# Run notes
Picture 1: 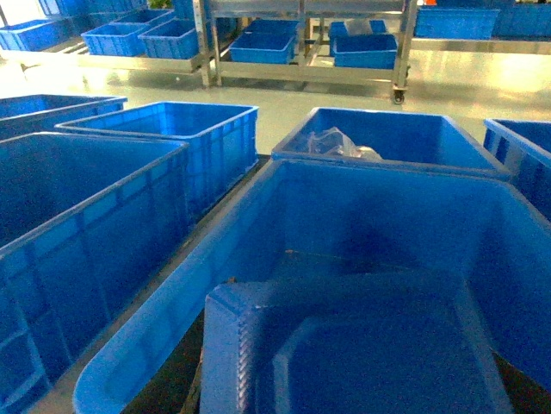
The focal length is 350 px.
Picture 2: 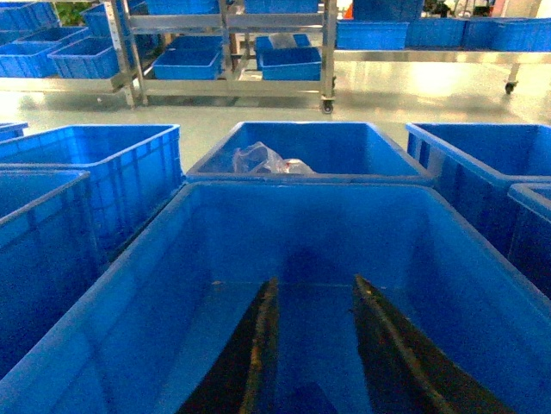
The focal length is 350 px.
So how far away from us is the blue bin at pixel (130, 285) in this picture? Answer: 28.0 cm
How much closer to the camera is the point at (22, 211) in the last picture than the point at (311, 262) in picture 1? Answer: 16.3 cm
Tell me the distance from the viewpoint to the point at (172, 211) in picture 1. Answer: 55.7 cm
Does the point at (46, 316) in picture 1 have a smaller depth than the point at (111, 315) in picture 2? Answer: nope
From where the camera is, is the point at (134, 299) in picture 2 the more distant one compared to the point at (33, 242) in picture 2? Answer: nope
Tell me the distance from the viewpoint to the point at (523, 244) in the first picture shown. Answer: 37.0 cm
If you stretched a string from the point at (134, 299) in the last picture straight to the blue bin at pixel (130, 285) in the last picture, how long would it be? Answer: 1.4 cm
